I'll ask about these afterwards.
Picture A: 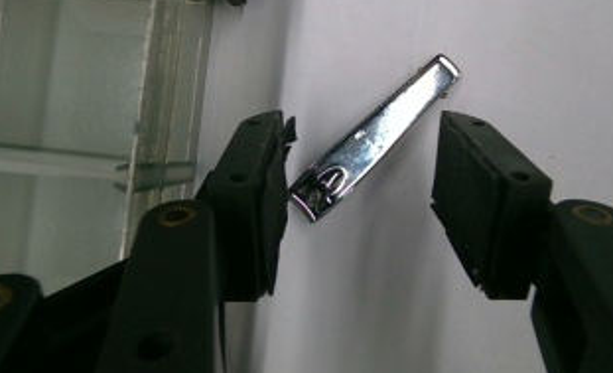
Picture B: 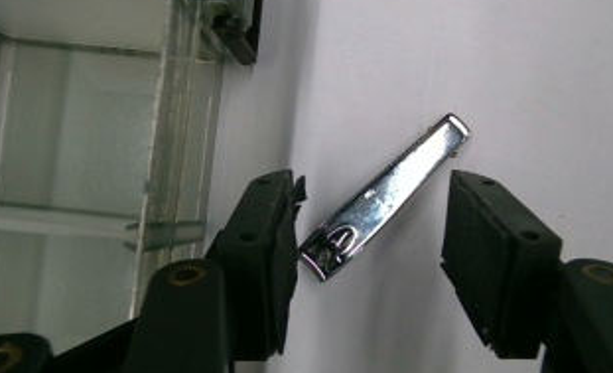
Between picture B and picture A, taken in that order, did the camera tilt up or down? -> Down
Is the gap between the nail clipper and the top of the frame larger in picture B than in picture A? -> Yes
